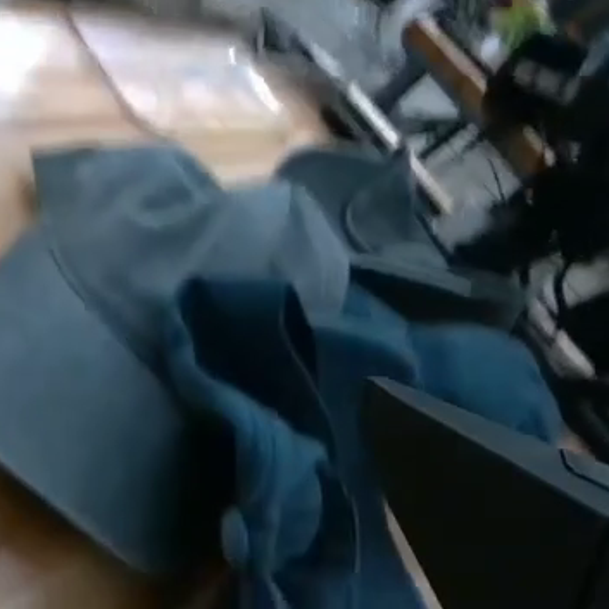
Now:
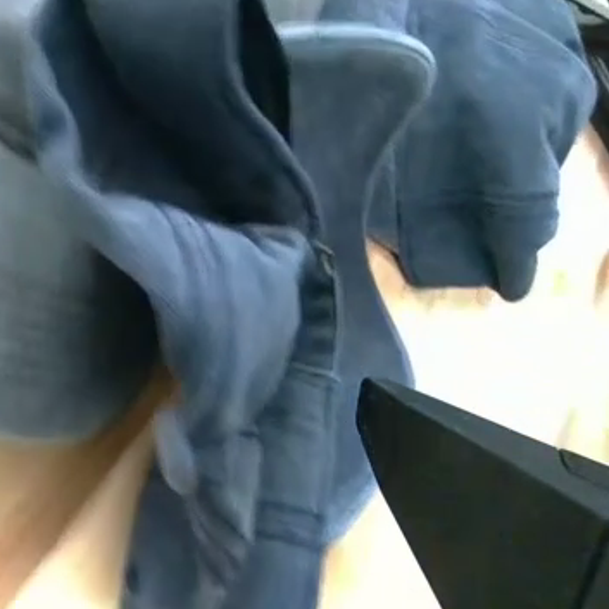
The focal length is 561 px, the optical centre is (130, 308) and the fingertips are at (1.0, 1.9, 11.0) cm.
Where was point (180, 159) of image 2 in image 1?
[247, 384]
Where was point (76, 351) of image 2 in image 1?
[162, 508]
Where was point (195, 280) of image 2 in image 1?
[256, 429]
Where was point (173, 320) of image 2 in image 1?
[242, 444]
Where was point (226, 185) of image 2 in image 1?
[278, 403]
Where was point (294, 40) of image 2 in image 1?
[320, 331]
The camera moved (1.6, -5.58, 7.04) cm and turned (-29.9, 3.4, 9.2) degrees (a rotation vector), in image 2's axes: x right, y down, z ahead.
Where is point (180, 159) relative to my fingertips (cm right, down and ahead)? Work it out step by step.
Same point in image 1: (247, 384)
Lens distortion: small
Without the rotation = (247, 384) rotated by (29.9, -3.4, -9.2) degrees = (206, 62)
Shift in y = 62 - 159 = -97 px
Pixels from centre = 62 - 308 = -246 px
Depth = (focal length * move down - pixels from centre * move ahead) / shift = (561 * (-5.58) - (-246) * 7.04) / (-97) = (-3130.38 - (-1731.84)) / (-97) = -1398.54 / (-97) = 14.4 cm
Right of the camera = (x - centre x) * depth / focal length = (180 - 130) * 14.4 / 561 = 1.3 cm
Down from the camera = (y - centre y) * depth / focal length = (159 - 308) * 14.4 / 561 = -3.8 cm
From the fingertips = (right, down, depth) - fingertips = (1.3, -3.8, 14.4) - (1.0, 1.9, 11.0) = (0.3, -5.7, 3.4) cm
If I closed now, would that point be between the fingertips? no
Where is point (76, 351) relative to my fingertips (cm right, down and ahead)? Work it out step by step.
Same point in image 1: (162, 508)
Lens distortion: small
Without the rotation = (162, 508) rotated by (29.9, -3.4, -9.2) degrees = (134, 203)
Shift in y = 203 - 351 = -148 px
Pixels from centre = 203 - 308 = -105 px
Depth = (focal length * move down - pixels from centre * move ahead) / shift = (561 * (-5.58) - (-105) * 7.04) / (-148) = (-3130.38 - (-739.2)) / (-148) = -2391.18 / (-148) = 16.2 cm
Right of the camera = (x - centre x) * depth / focal length = (76 - 130) * 16.2 / 561 = -1.6 cm
Down from the camera = (y - centre y) * depth / focal length = (351 - 308) * 16.2 / 561 = 1.2 cm
From the fingertips = (right, down, depth) - fingertips = (-1.6, 1.2, 16.2) - (1.0, 1.9, 11.0) = (-2.6, -0.7, 5.2) cm
If I closed now, would that point be between the fingertips? no
